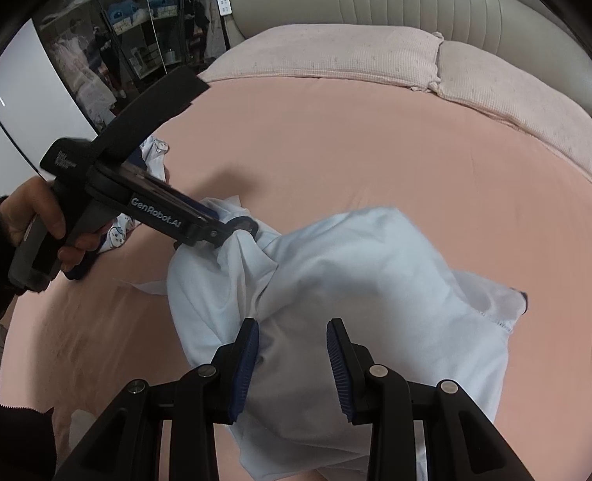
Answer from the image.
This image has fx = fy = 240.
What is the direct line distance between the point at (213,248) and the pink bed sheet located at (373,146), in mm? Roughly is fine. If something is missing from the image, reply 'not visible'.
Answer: 235 mm.
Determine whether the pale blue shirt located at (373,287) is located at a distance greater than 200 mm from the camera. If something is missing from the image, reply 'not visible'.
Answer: No.
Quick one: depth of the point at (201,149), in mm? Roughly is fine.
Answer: 357 mm.
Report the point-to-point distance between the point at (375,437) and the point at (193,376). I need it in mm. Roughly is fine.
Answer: 62 mm.
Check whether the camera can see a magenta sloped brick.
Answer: No.
